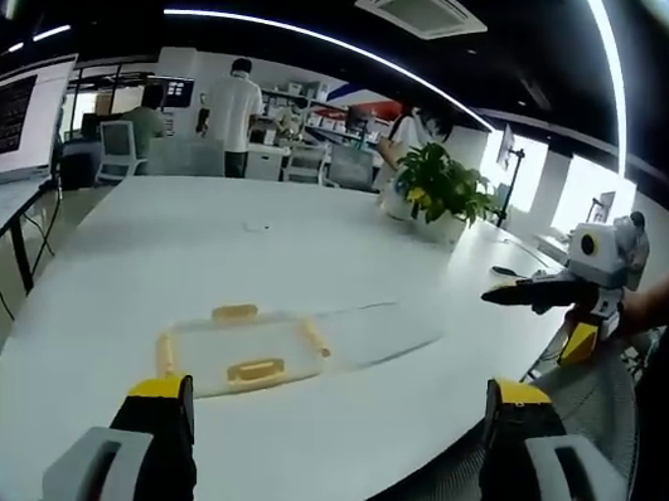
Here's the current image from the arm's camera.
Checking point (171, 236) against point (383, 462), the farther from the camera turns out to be point (171, 236).
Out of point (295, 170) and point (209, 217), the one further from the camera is point (295, 170).
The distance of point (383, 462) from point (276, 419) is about 0.112 m.
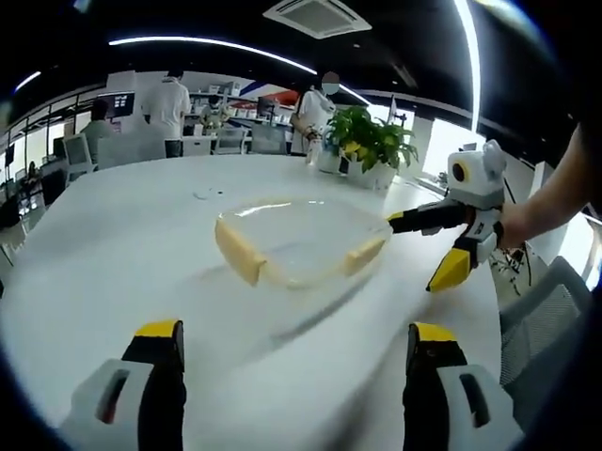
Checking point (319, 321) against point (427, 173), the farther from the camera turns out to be point (427, 173).
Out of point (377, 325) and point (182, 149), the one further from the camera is point (182, 149).
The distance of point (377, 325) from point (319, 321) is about 0.061 m.
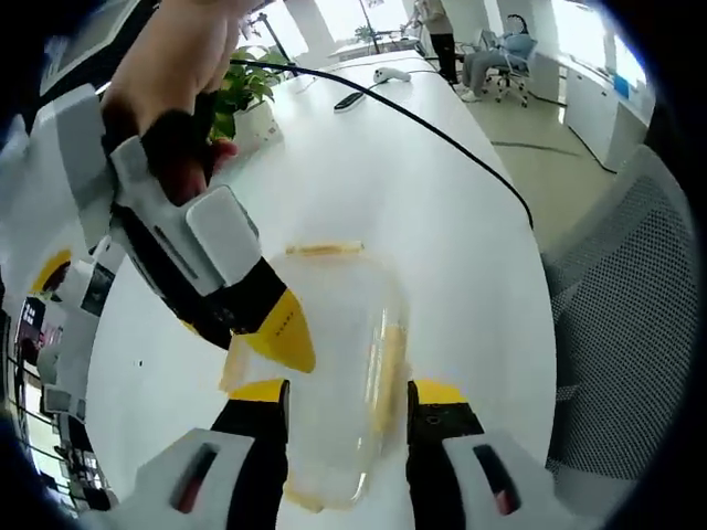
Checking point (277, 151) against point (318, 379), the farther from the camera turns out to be point (277, 151).
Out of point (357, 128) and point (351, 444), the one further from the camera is point (357, 128).
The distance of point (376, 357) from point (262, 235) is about 0.236 m.
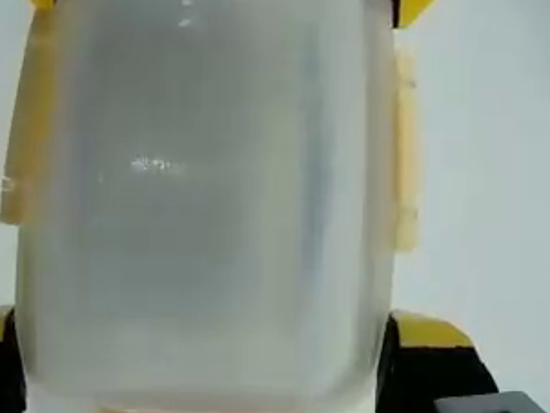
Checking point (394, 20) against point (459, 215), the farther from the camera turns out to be point (459, 215).
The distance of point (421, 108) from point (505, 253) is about 0.113 m.
